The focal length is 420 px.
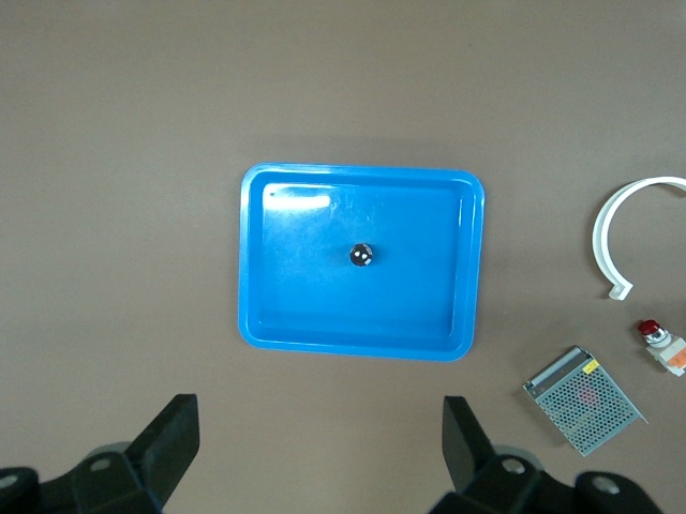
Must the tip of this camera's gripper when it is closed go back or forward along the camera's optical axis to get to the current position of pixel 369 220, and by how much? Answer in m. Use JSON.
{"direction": "forward", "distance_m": 0.434}

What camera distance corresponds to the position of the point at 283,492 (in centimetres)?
64.7

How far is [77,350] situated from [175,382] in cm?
16.3

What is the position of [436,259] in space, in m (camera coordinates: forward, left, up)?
(0.598, -0.130, 0.003)

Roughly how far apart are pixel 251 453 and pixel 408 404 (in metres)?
0.26

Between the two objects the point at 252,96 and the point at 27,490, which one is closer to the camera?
the point at 27,490

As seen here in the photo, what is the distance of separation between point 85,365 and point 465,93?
0.70 m

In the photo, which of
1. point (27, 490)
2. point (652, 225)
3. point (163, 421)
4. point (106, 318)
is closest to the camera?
point (27, 490)

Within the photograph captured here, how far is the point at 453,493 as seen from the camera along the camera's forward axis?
0.09 metres

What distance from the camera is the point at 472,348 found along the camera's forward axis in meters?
0.61

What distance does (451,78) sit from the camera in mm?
573

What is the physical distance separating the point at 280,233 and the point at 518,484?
1.762 feet

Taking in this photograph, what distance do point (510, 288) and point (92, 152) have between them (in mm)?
647

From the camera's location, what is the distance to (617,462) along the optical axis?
61.0 centimetres

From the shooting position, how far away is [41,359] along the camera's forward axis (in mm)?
651

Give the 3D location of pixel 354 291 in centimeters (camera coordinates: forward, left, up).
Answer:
(61.0, -1.1, -4.4)

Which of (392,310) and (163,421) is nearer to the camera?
(163,421)

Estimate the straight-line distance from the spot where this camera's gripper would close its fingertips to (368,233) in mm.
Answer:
450

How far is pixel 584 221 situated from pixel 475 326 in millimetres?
212

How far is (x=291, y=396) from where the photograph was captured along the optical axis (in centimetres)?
63.2

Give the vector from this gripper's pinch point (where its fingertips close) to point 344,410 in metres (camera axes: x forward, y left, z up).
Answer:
(0.464, -0.008, -0.164)

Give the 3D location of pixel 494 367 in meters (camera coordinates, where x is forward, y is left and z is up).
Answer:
(0.608, -0.218, -0.156)

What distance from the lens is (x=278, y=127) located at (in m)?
0.59

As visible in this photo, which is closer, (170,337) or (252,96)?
(252,96)

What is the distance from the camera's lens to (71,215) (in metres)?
0.63

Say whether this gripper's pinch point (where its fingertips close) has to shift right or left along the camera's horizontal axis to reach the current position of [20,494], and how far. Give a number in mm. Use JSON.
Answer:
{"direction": "left", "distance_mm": 64}

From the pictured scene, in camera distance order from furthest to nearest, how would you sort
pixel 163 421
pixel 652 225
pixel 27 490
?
pixel 652 225 → pixel 163 421 → pixel 27 490
